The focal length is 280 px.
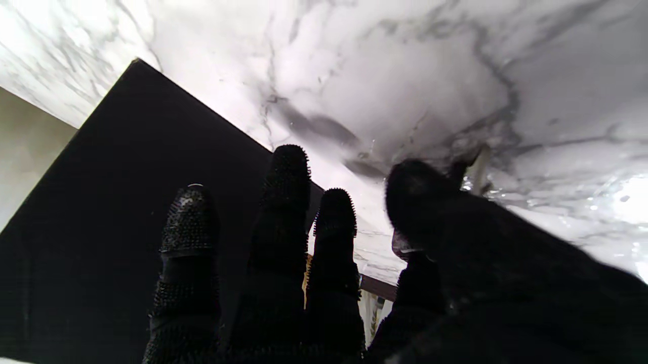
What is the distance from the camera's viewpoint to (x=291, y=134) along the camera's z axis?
0.15 m

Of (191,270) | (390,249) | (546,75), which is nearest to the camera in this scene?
(546,75)

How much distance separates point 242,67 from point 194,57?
0.085ft

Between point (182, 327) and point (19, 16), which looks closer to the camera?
point (182, 327)

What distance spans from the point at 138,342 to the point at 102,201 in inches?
2.83

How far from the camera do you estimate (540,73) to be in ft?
0.23

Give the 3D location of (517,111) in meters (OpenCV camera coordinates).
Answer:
(0.061, -0.022, 0.084)

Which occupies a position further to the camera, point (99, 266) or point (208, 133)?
point (208, 133)

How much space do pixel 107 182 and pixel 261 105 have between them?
0.08m

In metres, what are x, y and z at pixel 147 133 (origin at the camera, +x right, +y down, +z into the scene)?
(-0.088, -0.027, 0.143)

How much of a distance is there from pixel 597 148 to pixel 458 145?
0.130 ft

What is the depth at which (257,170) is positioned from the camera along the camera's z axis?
0.18 meters

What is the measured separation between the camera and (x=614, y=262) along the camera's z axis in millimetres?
141

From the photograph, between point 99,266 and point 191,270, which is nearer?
point 191,270

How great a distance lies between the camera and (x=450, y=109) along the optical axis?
0.306ft

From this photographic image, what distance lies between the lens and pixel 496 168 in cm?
11.1

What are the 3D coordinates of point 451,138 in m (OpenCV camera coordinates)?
(0.051, -0.018, 0.105)

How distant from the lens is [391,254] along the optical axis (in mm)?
325

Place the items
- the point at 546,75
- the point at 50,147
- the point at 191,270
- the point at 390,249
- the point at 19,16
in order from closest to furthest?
1. the point at 546,75
2. the point at 191,270
3. the point at 19,16
4. the point at 390,249
5. the point at 50,147

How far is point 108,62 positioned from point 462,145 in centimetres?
19.5

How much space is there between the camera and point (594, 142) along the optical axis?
82 mm

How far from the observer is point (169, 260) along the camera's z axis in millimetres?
94
